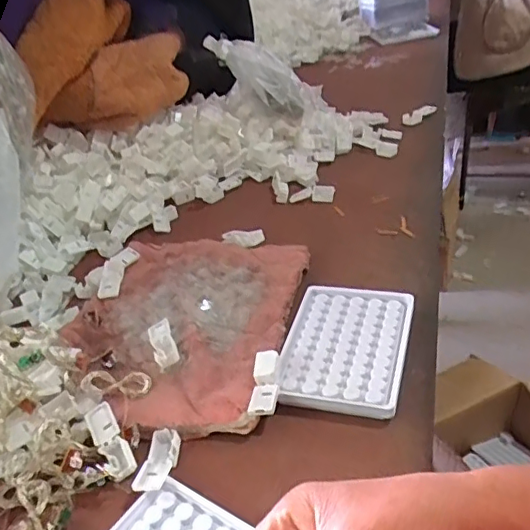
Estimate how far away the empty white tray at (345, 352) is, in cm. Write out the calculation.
Edges: (353, 288), (334, 412)
Physical size ≈ 10.1 cm
Size in the image = √((353 - 334)² + (412 - 288)²) = 125 px
Focal length ≈ 570 px
Distance = focal length · physical size / size in the image = 570 · 10.1 / 125 = 46.1 cm
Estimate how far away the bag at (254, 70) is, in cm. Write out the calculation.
Edges: (210, 36), (298, 114)
Physical size ≈ 15.9 cm
Size in the image = √((298 - 210)² + (114 - 36)²) = 118 px
Distance = focal length · physical size / size in the image = 570 · 15.9 / 118 = 76.8 cm
